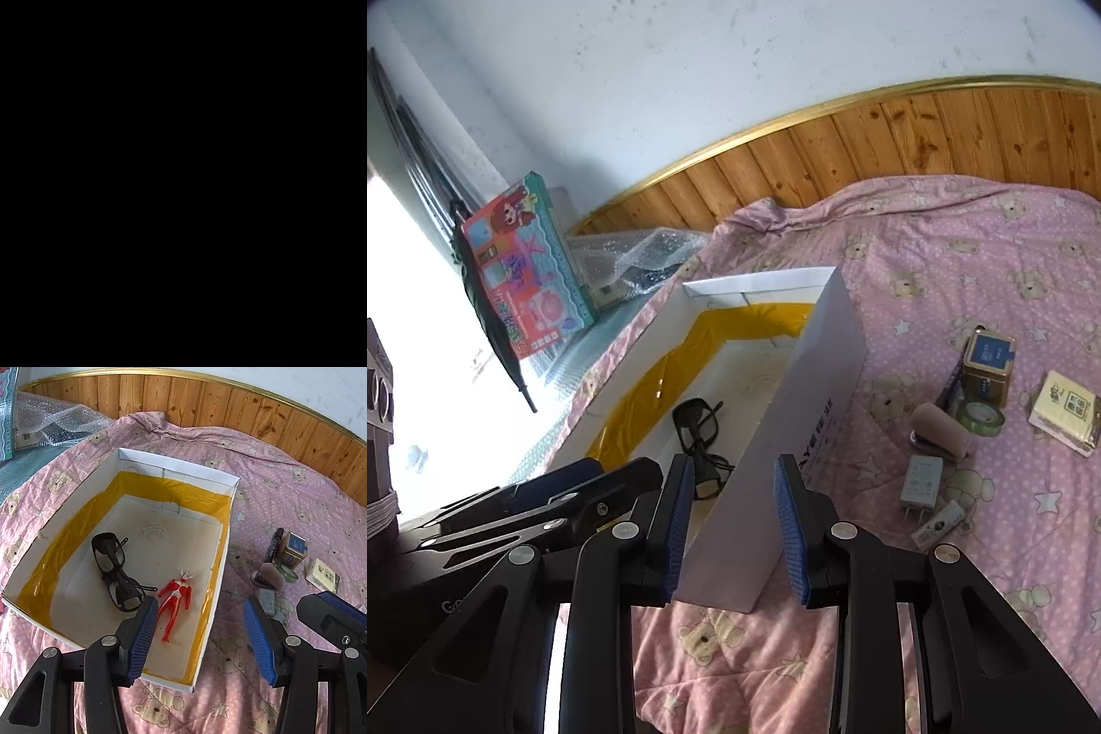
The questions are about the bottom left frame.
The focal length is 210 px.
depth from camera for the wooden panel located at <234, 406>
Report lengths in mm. 493 millimeters
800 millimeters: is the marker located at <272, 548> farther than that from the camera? no
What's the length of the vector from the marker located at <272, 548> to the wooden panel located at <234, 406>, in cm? 43.8 centimeters
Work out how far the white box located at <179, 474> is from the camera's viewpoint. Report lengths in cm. 34.0 centimeters
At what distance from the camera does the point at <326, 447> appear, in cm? 48.7 centimeters
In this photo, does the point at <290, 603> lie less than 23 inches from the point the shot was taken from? yes
